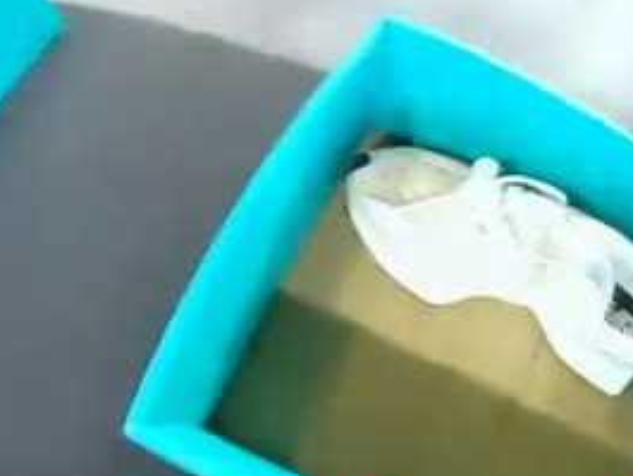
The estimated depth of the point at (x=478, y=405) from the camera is 0.351 meters.
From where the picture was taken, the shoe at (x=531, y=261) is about 0.294 meters away.
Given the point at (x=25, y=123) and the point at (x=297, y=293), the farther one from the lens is the point at (x=25, y=123).
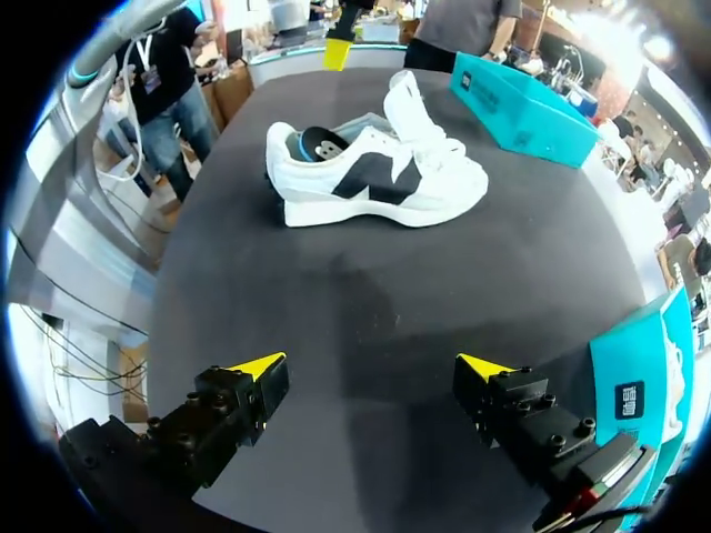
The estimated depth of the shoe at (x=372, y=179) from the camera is 0.237 meters.
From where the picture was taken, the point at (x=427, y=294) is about 0.255 meters away.
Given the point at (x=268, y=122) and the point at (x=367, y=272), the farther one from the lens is the point at (x=268, y=122).
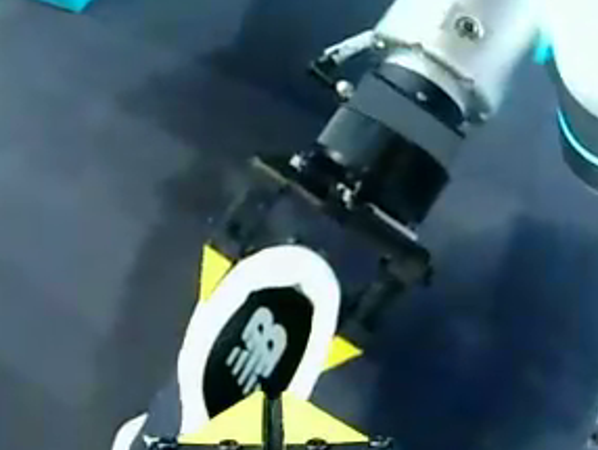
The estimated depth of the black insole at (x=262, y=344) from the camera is 0.279 meters.
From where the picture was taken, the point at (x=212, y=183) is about 0.341 meters away.
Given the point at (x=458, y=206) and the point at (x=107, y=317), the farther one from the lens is the point at (x=458, y=206).
